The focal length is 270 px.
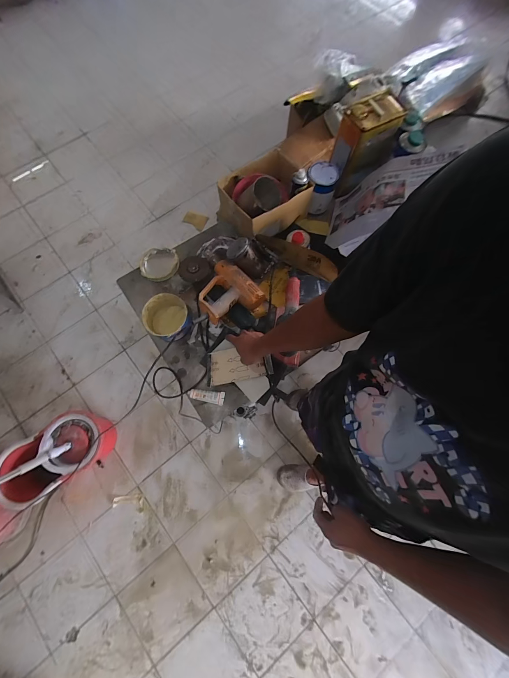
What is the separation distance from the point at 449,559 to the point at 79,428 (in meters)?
1.272

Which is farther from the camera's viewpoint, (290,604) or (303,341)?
(290,604)

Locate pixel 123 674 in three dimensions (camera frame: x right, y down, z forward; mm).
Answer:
(-513, 1317, 1050)

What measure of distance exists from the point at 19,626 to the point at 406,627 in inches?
63.06

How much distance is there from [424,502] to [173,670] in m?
1.452

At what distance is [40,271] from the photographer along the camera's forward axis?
62.59 inches

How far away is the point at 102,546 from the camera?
1192 millimetres

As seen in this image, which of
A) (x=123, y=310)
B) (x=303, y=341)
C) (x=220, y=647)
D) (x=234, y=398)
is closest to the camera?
(x=303, y=341)

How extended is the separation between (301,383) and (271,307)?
65.6 centimetres

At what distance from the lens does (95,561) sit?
1173 mm

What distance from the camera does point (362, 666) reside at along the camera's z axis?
1.077 m

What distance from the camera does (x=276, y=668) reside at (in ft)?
3.500

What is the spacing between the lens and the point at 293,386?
1.393m

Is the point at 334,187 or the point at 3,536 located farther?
the point at 3,536

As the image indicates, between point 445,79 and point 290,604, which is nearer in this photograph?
point 290,604

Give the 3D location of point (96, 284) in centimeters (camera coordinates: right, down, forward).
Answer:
(-91.9, -31.5, 156.1)

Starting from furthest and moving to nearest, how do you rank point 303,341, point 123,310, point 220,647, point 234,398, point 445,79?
1. point 445,79
2. point 123,310
3. point 220,647
4. point 234,398
5. point 303,341

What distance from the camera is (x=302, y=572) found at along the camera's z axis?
1158mm

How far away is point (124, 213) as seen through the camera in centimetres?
170.8

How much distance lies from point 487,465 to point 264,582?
4.343ft

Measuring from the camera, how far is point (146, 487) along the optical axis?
4.090 feet

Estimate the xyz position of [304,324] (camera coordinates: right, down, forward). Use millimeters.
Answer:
(96, -27, 509)

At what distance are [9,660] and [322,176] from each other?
219.7 cm
